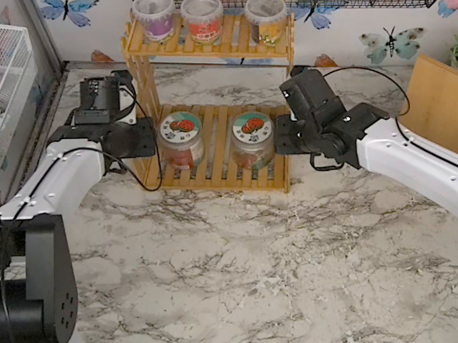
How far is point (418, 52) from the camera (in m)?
1.218
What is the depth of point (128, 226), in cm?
97.2
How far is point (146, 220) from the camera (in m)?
0.977
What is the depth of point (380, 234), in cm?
96.0
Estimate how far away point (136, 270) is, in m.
0.917
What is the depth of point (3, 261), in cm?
50.9
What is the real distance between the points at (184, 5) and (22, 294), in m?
0.521
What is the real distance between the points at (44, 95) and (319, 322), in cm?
83.2
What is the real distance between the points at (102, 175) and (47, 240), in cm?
19.7
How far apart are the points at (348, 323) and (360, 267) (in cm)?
10.3
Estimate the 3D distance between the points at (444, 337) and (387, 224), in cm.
21.6
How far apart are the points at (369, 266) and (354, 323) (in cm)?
10.5
